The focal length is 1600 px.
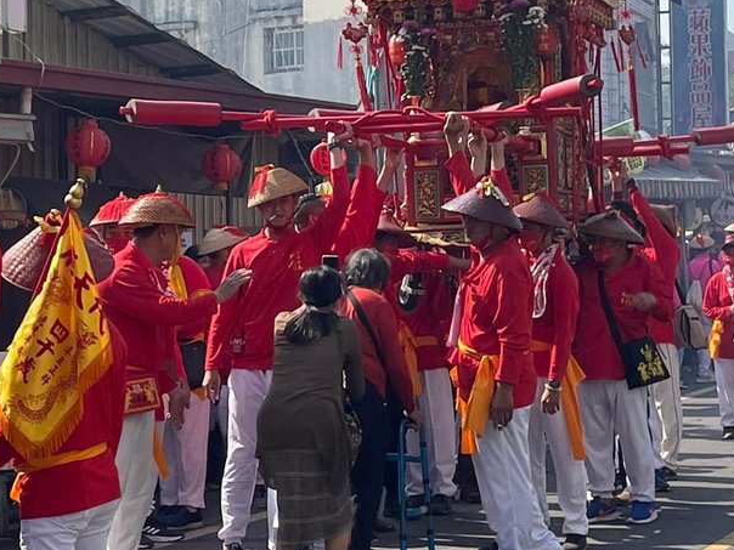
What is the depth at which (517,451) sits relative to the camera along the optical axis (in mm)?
9121

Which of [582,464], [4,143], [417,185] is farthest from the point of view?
[4,143]

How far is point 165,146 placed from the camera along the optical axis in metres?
17.0

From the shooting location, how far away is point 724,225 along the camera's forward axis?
3575 cm

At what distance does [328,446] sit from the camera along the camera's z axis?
8123 mm

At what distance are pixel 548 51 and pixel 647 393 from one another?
8.46 feet

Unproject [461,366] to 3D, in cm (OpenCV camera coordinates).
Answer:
(54, 52, 925)

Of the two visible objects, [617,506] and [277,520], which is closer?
[277,520]

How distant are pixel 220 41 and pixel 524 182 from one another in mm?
23516

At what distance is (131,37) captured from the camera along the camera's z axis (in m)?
18.8

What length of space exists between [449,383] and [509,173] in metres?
1.59

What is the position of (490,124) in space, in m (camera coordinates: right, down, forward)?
(0.82, -1.00, 10.64)

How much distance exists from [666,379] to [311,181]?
9.13 meters

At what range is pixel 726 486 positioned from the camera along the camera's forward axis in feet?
41.7

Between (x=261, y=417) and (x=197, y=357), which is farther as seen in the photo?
(x=197, y=357)

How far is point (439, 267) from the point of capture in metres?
11.3

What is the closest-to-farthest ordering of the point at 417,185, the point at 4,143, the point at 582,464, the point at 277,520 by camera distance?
the point at 277,520, the point at 582,464, the point at 417,185, the point at 4,143

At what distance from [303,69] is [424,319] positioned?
22.1 m

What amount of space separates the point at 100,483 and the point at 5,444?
0.43 metres

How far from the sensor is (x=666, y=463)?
42.5 feet

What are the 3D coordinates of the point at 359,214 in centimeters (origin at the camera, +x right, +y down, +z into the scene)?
(-5, -36, 955)

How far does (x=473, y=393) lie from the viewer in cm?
904

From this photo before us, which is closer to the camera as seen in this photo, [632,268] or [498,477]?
[498,477]
